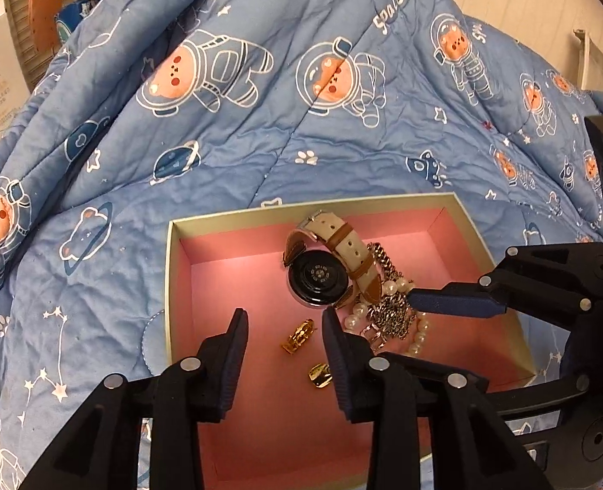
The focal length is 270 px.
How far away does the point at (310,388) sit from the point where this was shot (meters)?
Estimated at 0.140 meters.

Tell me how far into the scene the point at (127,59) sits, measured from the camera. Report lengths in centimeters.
Its depth is about 14.9 centimeters.

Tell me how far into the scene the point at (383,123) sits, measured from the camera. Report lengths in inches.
Estimated at 9.9 inches.

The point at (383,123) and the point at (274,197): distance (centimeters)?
Straight line: 14.9 centimeters.

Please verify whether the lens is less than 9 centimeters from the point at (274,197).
No

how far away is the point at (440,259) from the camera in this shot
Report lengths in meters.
The depth is 0.201 meters.

